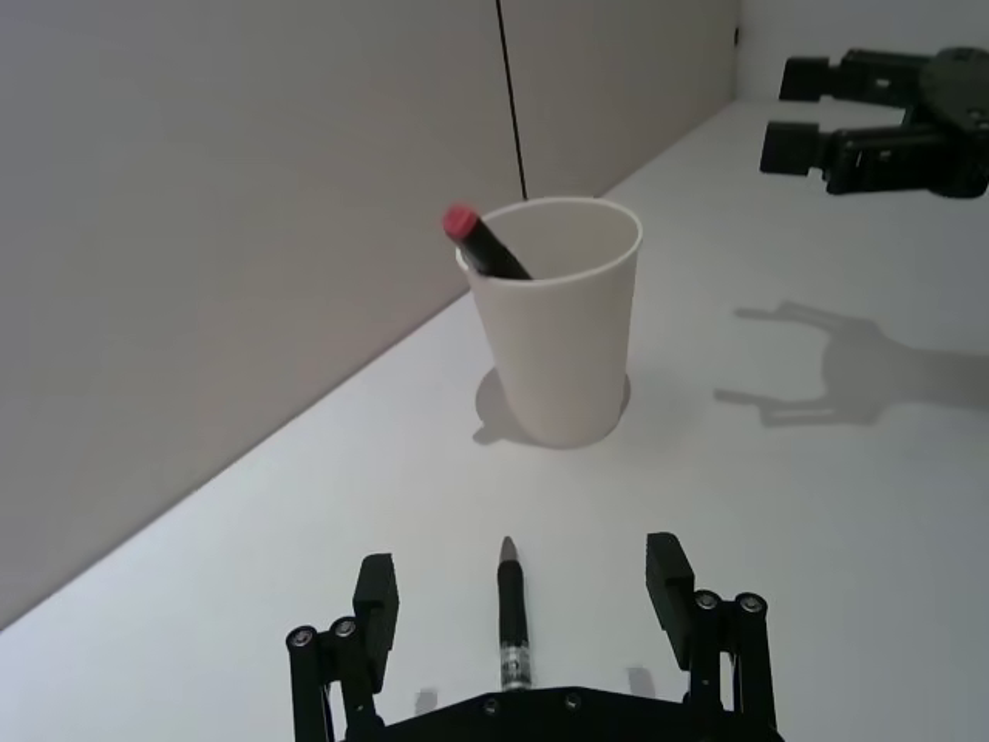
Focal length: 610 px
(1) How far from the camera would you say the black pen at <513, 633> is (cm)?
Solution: Approximately 25.4 cm.
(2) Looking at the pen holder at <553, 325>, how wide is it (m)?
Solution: Just about 0.073 m.
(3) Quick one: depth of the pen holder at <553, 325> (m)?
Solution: Roughly 0.265 m from the viewpoint.
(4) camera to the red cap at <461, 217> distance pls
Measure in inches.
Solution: The red cap at <461, 217> sits about 9.3 in away.
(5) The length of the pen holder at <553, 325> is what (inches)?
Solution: That's around 5.0 in.
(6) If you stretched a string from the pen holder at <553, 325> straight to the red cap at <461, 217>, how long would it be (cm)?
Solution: It's about 6.3 cm.
